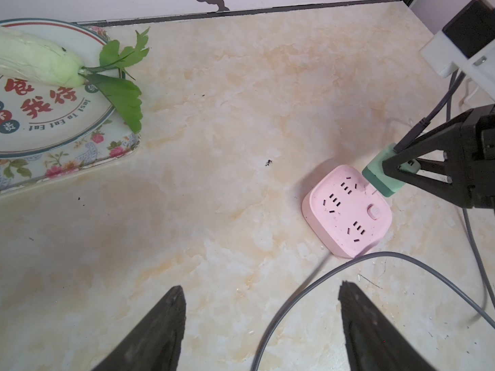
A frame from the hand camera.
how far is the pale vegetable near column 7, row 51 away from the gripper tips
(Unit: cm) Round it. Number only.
35
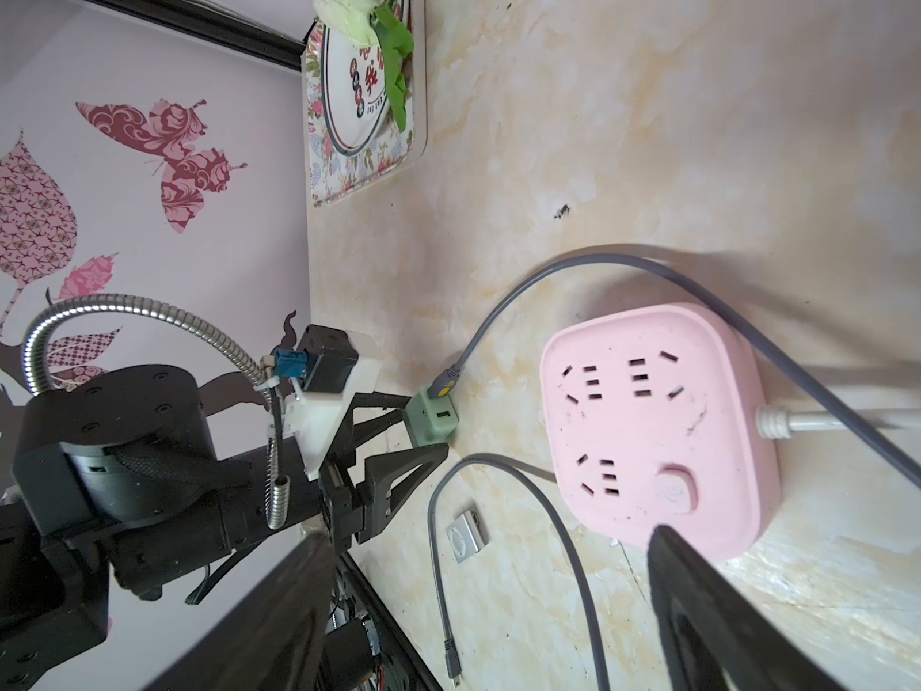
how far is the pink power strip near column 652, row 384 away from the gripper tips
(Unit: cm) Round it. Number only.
10
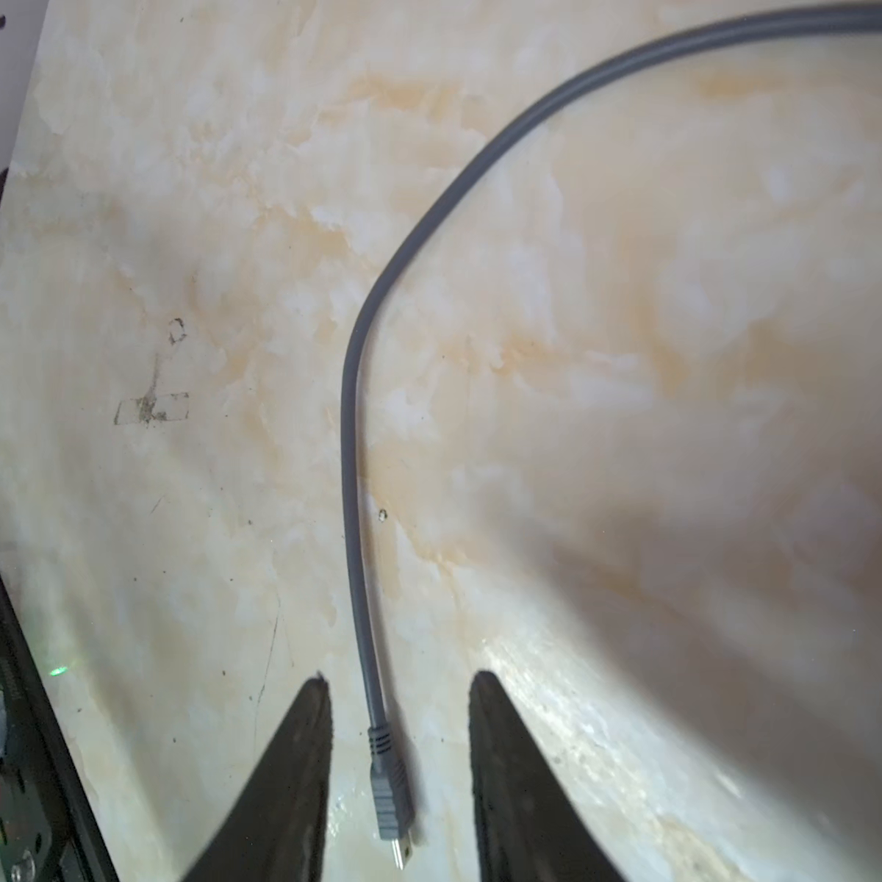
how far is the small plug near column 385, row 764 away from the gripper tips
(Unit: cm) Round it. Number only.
7
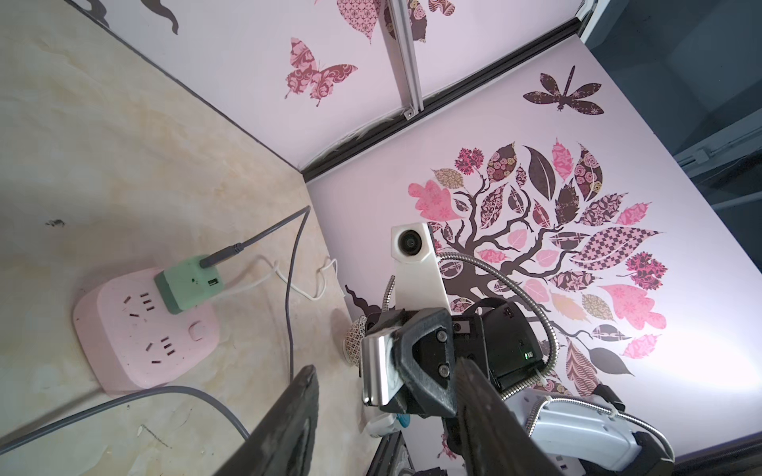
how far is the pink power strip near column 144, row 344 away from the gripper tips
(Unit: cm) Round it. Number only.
24
